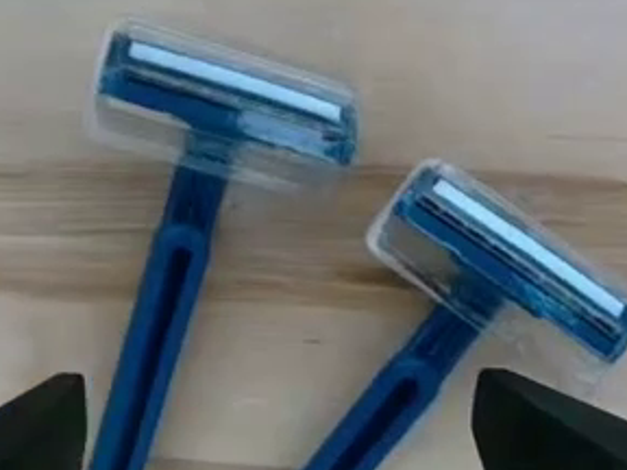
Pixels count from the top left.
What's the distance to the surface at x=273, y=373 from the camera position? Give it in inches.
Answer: 5 in
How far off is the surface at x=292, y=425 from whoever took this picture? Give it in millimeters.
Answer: 136 mm
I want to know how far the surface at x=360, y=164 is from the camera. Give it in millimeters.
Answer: 127 mm
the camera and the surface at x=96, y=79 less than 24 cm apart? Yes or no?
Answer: Yes
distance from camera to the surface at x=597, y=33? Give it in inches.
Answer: 5 in
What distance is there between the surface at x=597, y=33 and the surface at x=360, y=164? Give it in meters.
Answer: 0.04 m
